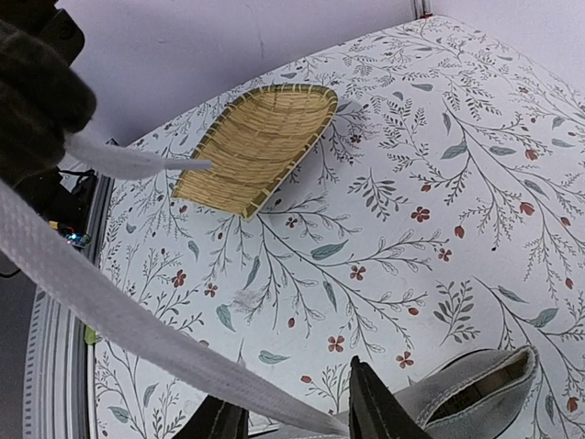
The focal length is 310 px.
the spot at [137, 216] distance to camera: 0.400 metres
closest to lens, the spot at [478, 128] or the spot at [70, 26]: the spot at [70, 26]
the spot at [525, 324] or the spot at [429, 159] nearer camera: the spot at [525, 324]
